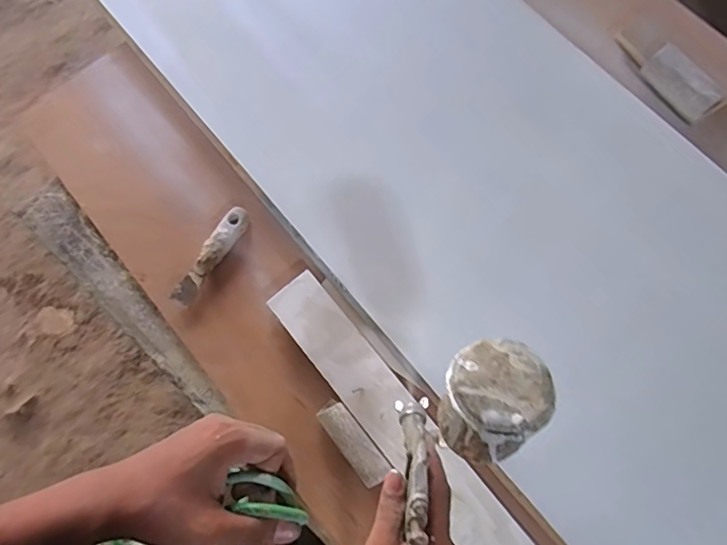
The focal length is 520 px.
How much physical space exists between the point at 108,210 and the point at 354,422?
0.45 metres

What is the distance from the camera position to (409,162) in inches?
30.24

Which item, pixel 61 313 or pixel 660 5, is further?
pixel 61 313

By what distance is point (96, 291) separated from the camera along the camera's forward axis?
0.70 m

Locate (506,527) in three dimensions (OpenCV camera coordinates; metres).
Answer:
(0.159, 0.283, 0.575)

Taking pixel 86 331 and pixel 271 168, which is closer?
pixel 271 168

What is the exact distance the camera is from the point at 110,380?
1378 millimetres

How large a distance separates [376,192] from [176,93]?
0.31 metres

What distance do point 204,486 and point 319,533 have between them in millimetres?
320

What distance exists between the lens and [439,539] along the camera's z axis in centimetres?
42.9

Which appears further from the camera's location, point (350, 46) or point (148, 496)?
point (350, 46)

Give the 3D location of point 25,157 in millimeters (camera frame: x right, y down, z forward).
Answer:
(-967, -328, 1478)

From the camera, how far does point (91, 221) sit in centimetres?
72.2

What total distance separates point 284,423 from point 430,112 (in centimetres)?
49.0

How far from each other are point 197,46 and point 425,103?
13.62 inches

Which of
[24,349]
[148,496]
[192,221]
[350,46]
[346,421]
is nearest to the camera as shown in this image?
[148,496]

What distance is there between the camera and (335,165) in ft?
2.52

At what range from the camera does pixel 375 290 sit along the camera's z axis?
26.94 inches

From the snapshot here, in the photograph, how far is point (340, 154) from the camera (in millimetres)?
774

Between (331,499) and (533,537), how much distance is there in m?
0.23

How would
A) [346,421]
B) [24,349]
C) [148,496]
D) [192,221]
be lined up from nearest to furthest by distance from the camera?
1. [148,496]
2. [346,421]
3. [192,221]
4. [24,349]

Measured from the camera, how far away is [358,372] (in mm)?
627

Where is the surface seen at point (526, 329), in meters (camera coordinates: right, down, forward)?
(0.249, 0.087, 0.787)
